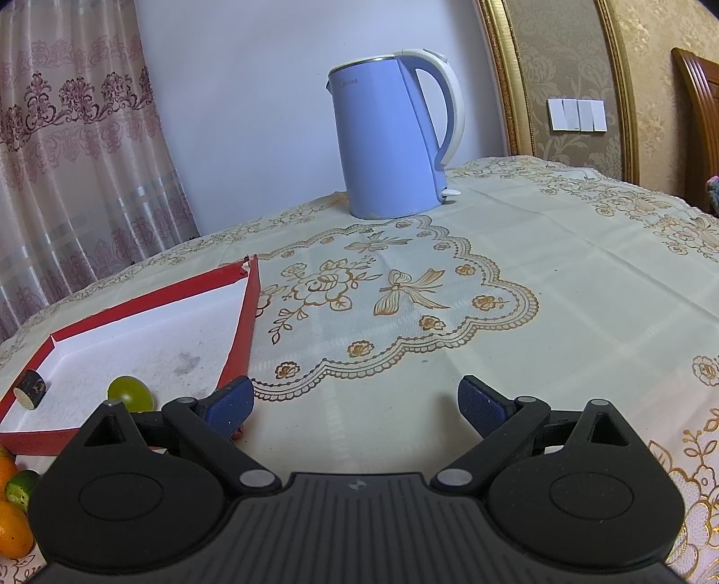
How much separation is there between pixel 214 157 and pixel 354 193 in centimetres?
92.0

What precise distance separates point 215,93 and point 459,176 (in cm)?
95.3

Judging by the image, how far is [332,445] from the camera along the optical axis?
0.159 metres

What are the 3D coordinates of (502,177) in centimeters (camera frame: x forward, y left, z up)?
(52.9, -25.8, 21.5)

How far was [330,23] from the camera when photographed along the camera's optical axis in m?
0.777

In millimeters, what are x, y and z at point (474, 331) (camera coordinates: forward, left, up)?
(209, -77, -21)

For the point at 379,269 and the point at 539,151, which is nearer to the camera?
the point at 379,269

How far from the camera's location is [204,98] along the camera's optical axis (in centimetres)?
98.4

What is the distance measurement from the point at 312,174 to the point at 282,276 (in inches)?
32.77

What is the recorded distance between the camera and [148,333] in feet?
0.994

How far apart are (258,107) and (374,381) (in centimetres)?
111.2

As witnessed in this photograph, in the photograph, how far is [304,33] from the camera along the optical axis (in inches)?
31.91

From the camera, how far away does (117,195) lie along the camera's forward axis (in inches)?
38.11

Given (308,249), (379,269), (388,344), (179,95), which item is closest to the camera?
(388,344)

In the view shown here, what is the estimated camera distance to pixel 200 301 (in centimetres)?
31.9

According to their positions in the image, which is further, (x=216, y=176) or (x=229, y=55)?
(x=216, y=176)

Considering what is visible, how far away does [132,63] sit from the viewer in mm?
883

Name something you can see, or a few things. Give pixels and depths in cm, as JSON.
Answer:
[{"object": "blue kettle", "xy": [391, 139], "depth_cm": 40.4}, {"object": "tray", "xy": [243, 333], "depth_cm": 21.9}, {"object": "patterned cream cloth", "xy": [539, 270], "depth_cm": 25.3}]
